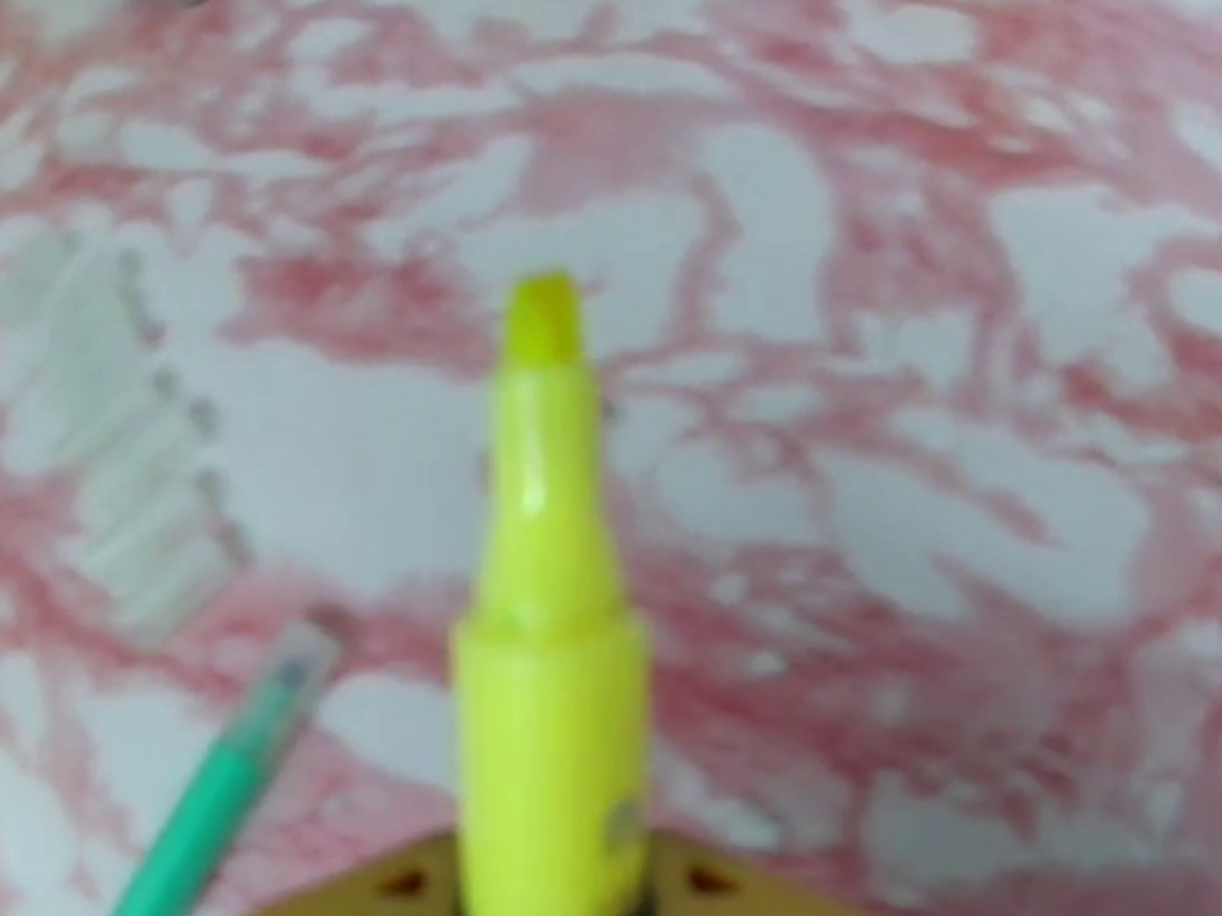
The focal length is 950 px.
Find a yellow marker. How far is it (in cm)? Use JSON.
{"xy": [550, 647], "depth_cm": 6.9}
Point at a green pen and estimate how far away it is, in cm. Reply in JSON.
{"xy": [241, 761], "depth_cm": 19.4}
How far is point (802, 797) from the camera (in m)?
0.18
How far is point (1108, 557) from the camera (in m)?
0.20
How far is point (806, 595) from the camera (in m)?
0.21
